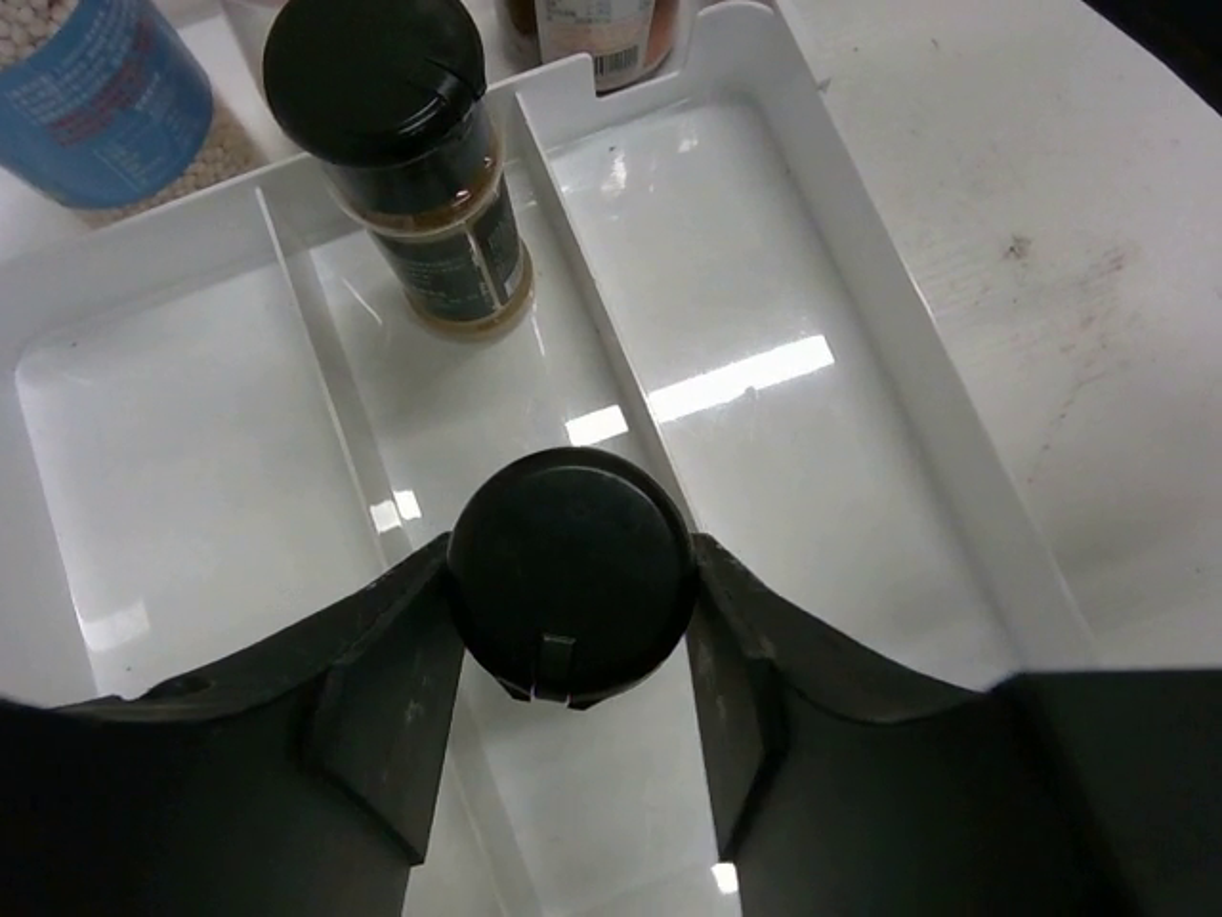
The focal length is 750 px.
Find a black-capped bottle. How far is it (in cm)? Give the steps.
Location: (569, 574)
Opposite edges: (483, 484), (658, 668)
Apparent span = sqrt((658 - 483)^2 + (668 - 484)^2) = 254 px
Physical span ≈ 4.1 cm
Depth = focal length * physical span / apparent span = 750 * 4.1 / 254 = 12.1 cm
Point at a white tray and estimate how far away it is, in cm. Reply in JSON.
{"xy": [764, 383], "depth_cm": 23.3}
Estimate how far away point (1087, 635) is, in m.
0.192
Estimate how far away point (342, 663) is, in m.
0.083
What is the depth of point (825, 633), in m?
0.093
